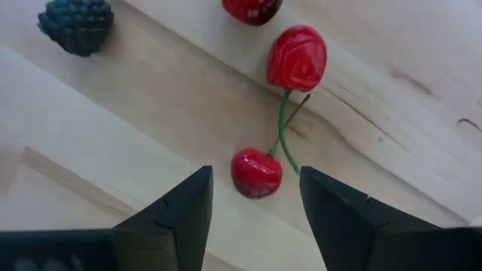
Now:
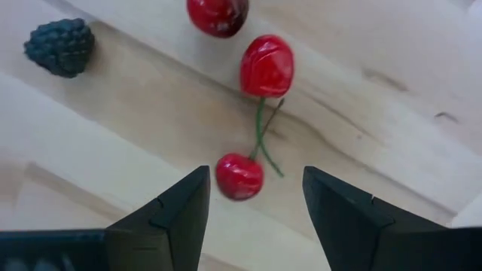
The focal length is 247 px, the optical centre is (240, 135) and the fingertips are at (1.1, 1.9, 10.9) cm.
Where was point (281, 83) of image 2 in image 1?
[311, 77]
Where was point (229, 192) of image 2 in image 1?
[245, 189]
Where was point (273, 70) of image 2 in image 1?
[304, 62]
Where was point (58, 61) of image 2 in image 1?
[74, 37]
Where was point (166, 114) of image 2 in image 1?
[182, 103]
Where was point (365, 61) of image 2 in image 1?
[392, 61]
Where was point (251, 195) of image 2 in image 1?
[268, 193]
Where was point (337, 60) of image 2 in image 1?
[365, 58]
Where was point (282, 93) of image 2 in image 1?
[311, 87]
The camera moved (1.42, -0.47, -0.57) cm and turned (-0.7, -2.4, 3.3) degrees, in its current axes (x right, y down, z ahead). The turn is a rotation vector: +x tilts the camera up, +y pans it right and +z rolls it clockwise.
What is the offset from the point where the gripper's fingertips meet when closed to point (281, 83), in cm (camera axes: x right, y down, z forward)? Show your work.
In image 1: (311, 77)
Lens distortion: small
Corrected for the turn = (311, 77) rotated by (0.7, 2.4, -3.3) degrees = (319, 69)
Shift in x = 319 − 281 = 38 px
Pixels from centre = 319 − 240 = 79 px
Depth = (focal length × move right − pixels from centre × move ahead) / shift = (247 × 1.42 − 79 × (-0.57)) / 38 = (350.74 − (-45.03)) / 38 = 395.77 / 38 = 10.4 cm
Right of the camera = (x − centre x) × depth / focal length = (281 − 240) × 10.4 / 247 = 1.7 cm
Down from the camera = (y − centre y) × depth / focal length = (83 − 135) × 10.4 / 247 = -2.2 cm
From the fingertips = (right, down, depth) − fingertips = (1.7, -2.2, 10.4) − (1.1, 1.9, 10.9) = (0.6, -4.1, -0.5) cm
Between the fingers? no
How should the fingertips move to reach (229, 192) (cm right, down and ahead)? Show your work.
In image 1: (245, 189)
Lens distortion: small
Corrected for the turn = (245, 189) rotated by (0.7, 2.4, -3.3) degrees = (258, 185)
Shift in x = 258 − 229 = 29 px
Pixels from centre = 258 − 240 = 18 px
Depth = (focal length × move right − pixels from centre × move ahead) / shift = (247 × 1.42 − 18 × (-0.57)) / 29 = (350.74 − (-10.26)) / 29 = 361 / 29 = 12.4 cm
Right of the camera = (x − centre x) × depth / focal length = (229 − 240) × 12.4 / 247 = -0.6 cm
Down from the camera = (y − centre y) × depth / focal length = (192 − 135) × 12.4 / 247 = 2.9 cm
From the fingertips = (right, down, depth) − fingertips = (-0.6, 2.9, 12.4) − (1.1, 1.9, 10.9) = (-1.7, 1.0, 1.5) cm
Between the fingers? maybe
